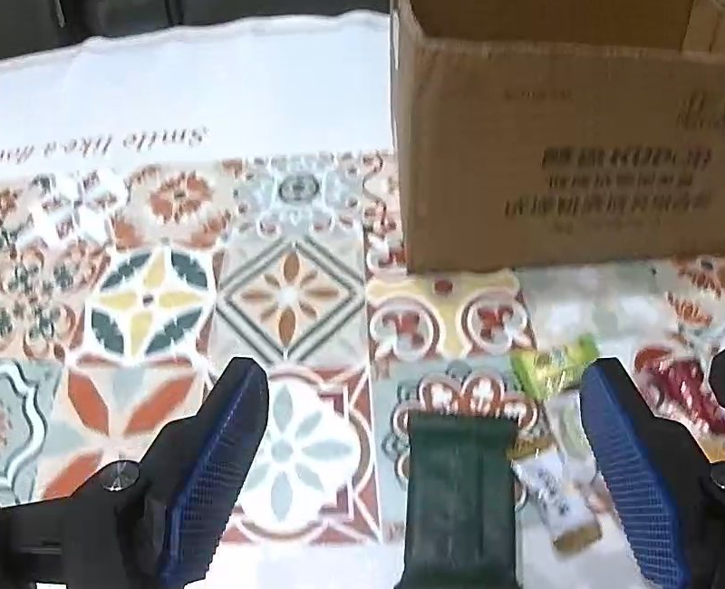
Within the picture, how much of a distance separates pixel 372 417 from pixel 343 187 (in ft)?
0.594

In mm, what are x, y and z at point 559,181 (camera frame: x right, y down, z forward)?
(101, -57, 271)

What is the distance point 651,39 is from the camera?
1.113 feet

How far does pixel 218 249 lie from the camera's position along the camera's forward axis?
35.4 cm

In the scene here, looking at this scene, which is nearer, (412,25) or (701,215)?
(412,25)

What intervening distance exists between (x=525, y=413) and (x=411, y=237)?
112 millimetres

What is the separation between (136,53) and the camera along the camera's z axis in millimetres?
572

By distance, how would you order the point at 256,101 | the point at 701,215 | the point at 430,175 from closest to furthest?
the point at 430,175, the point at 701,215, the point at 256,101

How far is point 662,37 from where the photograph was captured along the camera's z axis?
33.7 cm

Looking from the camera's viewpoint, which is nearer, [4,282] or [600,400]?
[600,400]

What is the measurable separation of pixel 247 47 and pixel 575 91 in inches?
17.20

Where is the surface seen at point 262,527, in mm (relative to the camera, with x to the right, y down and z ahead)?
(-47, 107, 237)

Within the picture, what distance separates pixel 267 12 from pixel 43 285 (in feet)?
1.513

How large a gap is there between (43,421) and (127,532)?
24.6 centimetres

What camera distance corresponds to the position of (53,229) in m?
0.375

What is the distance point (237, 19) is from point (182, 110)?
23.5 cm

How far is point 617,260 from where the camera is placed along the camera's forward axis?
0.324 metres

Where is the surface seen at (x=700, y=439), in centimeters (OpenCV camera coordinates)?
(16.1, 7.6, 23.1)

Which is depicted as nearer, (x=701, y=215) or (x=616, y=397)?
(x=616, y=397)

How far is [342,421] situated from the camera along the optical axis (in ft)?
0.888

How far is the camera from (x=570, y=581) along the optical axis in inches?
8.24

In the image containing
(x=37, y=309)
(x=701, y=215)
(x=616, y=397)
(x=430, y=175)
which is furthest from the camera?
(x=37, y=309)

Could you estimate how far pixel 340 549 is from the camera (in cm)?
22.9
